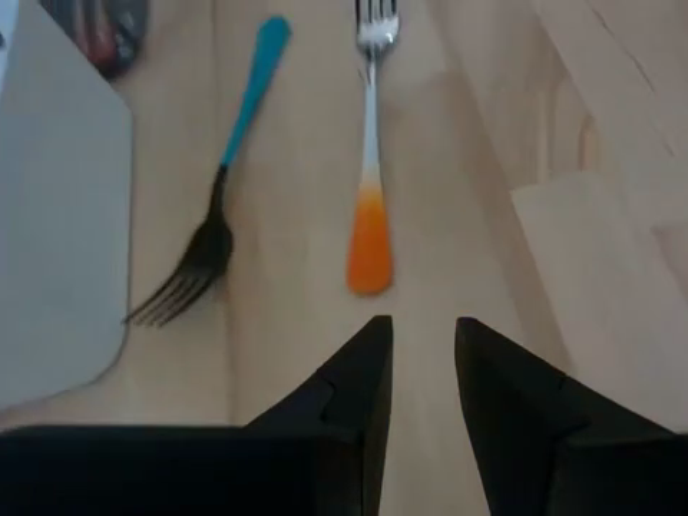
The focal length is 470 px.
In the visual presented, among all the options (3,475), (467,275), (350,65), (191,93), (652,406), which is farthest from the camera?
(191,93)

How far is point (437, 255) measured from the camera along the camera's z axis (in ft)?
0.648

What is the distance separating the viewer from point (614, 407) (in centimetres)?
6.1

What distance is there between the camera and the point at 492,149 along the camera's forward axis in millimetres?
209

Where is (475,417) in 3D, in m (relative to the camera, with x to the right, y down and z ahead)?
(0.026, 0.031, 0.088)

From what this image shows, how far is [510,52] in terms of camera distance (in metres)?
0.228

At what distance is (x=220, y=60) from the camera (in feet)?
0.972

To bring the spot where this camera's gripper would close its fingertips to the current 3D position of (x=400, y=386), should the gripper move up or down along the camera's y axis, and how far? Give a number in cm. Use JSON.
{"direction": "down", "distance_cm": 3.0}

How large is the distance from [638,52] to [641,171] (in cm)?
6.6

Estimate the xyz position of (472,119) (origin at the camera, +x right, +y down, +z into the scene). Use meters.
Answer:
(0.062, -0.067, 0.219)

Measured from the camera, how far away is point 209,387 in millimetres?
208

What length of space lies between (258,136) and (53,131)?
0.093 m

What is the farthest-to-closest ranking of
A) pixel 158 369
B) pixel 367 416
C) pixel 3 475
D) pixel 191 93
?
pixel 191 93, pixel 158 369, pixel 367 416, pixel 3 475

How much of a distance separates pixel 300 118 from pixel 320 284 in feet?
0.325

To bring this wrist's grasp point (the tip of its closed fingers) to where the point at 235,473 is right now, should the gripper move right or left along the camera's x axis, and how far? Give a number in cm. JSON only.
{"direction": "left", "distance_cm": 2.9}

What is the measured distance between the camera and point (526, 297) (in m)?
0.178

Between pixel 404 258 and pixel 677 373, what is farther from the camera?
pixel 404 258

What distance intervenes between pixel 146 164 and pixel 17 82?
2.94 inches

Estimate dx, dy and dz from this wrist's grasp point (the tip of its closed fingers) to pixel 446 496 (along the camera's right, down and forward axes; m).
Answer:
(0.016, 0.064, 0.052)

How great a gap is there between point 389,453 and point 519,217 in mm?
110

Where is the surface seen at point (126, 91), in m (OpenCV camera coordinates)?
(-0.139, -0.108, 0.313)

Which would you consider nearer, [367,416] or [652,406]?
[367,416]

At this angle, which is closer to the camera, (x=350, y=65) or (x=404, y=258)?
(x=404, y=258)

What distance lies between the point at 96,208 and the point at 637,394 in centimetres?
25.2

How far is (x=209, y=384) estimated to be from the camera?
208mm

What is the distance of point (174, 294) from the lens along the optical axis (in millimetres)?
233

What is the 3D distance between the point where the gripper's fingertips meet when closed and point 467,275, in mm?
88
